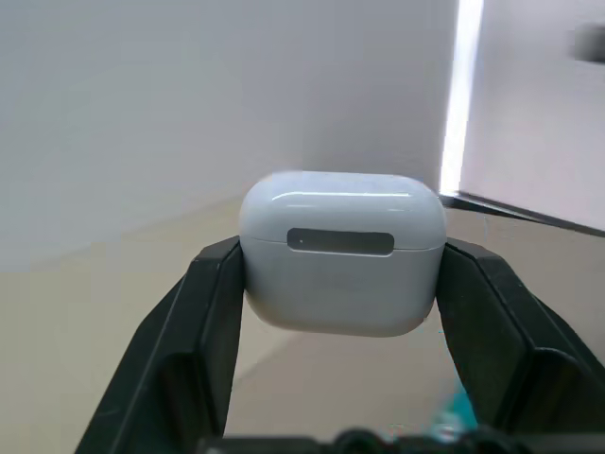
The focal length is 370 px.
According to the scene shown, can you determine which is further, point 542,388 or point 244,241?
point 244,241

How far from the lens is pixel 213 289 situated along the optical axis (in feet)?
0.232

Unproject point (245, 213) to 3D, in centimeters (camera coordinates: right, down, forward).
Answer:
(-1.3, -0.4, 8.8)

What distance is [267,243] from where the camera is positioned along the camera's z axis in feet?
0.284

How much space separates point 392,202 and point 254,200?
0.031 metres

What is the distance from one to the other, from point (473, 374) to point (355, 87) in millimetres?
892

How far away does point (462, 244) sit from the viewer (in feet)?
0.285

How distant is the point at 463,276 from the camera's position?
0.262 feet

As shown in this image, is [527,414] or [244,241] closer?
[527,414]

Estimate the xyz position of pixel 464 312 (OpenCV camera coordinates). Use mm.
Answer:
(34, 18, 78)

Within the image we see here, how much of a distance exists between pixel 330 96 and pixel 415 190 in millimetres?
840

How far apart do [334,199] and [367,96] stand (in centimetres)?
88.4

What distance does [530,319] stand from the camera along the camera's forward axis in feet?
0.207

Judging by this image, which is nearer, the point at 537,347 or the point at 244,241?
the point at 537,347

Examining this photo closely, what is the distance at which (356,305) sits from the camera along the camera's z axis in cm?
9.1

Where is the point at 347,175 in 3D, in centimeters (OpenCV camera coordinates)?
(1.1, -1.3, 9.1)

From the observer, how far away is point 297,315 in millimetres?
93

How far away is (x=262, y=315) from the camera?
0.096 metres

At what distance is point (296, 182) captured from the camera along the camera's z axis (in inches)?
3.47
